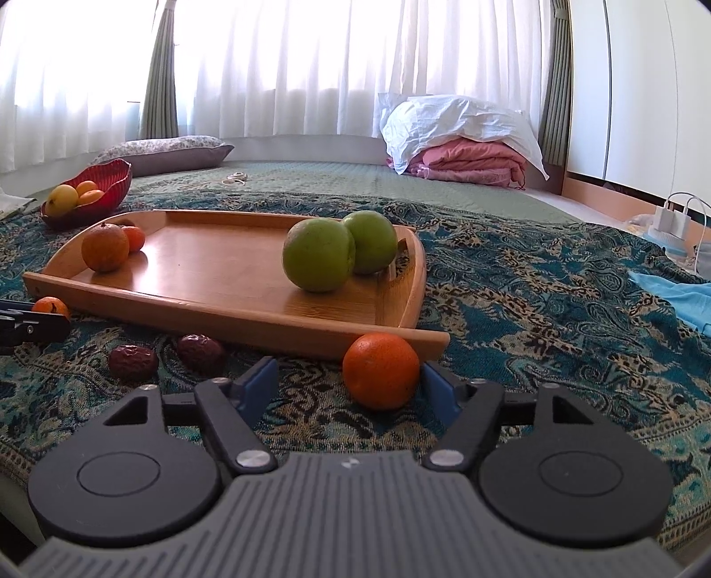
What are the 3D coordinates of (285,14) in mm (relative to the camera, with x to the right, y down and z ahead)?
(-368, -1472, 1337)

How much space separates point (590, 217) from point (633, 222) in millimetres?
198

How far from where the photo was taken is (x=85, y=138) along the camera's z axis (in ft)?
3.497

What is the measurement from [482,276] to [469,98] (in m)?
1.357

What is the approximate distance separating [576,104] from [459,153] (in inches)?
30.68

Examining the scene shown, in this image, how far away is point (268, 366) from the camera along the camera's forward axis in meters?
0.118

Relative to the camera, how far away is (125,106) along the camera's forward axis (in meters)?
1.290

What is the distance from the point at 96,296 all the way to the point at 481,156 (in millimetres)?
1398

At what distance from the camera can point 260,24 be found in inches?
53.68

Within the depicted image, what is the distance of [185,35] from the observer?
1360mm

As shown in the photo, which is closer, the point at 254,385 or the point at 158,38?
the point at 254,385

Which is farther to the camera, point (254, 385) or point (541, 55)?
point (541, 55)

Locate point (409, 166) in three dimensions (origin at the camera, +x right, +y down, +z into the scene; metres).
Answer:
(0.245, -0.514, 1.372)

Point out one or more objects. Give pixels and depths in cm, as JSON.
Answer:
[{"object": "small red-orange fruit", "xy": [133, 238], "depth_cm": 29.9}]

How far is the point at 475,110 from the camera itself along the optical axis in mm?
1263

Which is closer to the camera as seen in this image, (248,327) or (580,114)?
(248,327)

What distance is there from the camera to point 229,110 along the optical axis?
159.6 centimetres

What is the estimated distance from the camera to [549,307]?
0.281 meters
